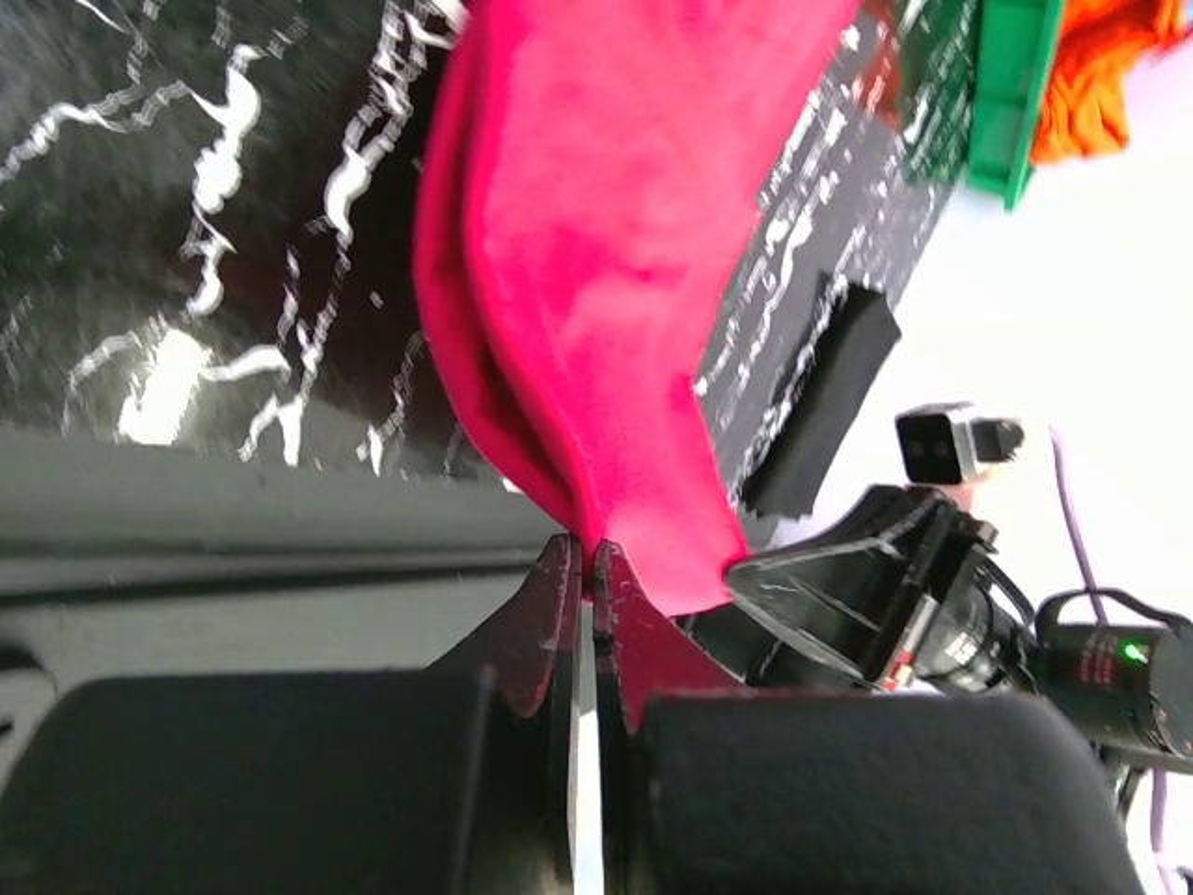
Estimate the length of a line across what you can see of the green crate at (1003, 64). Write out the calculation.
Actual span ~ 6.0 cm
Edges: (976, 95), (1041, 106)
Span in the image = sqrt((1041 - 976)**2 + (106 - 95)**2) = 66 px
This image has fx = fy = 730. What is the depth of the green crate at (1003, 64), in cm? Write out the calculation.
Depth = focal length * actual span / span in the image = 730 * 6.0 / 66 = 66.4 cm
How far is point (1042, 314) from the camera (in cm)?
80.0
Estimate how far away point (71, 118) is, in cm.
13.2
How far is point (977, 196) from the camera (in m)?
0.838
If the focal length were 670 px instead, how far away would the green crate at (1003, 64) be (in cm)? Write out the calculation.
Depth = focal length * actual span / span in the image = 670 * 6.0 / 66 = 60.9 cm
